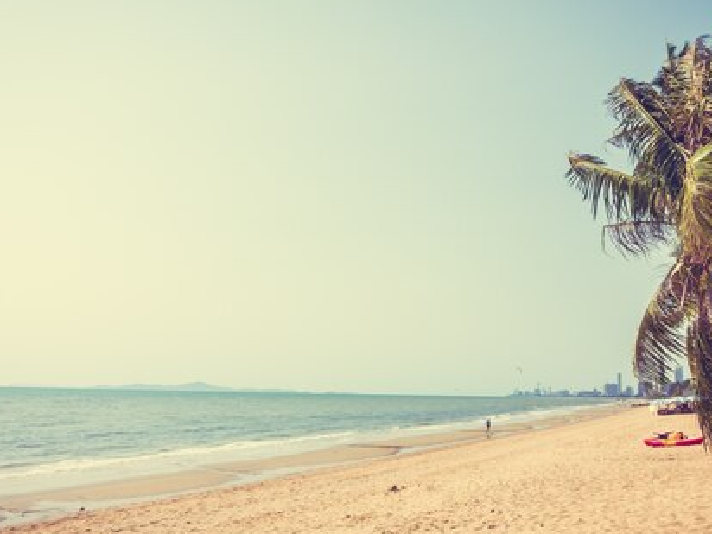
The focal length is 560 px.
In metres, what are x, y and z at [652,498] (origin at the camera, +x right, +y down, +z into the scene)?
(6.11, 4.78, 10.84)

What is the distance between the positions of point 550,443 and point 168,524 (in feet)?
70.9

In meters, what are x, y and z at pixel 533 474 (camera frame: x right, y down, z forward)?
(5.35, 6.25, 16.23)

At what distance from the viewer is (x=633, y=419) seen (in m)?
47.6

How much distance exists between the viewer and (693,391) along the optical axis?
8465 millimetres

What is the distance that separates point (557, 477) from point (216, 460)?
1984cm

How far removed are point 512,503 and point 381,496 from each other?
13.5 feet

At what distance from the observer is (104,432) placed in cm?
4999

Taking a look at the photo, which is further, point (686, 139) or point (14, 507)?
point (14, 507)

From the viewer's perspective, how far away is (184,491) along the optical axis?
64.7ft

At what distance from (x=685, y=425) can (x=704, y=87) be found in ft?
96.3

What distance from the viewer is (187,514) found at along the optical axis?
47.9ft

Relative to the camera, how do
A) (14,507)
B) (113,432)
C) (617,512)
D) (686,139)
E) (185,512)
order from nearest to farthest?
(686,139)
(617,512)
(185,512)
(14,507)
(113,432)

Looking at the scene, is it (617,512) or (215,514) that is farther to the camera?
(215,514)

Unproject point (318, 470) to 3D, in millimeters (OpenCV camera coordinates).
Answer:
(-1486, 8600, 23625)

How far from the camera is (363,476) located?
20.1 metres

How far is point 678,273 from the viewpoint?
8321mm

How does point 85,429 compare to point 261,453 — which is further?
point 85,429

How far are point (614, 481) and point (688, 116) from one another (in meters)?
9.61

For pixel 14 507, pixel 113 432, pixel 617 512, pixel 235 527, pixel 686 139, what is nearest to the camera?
pixel 686 139

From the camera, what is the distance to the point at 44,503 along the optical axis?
18.2 metres

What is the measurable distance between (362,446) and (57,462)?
16450mm

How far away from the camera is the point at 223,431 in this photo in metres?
53.5
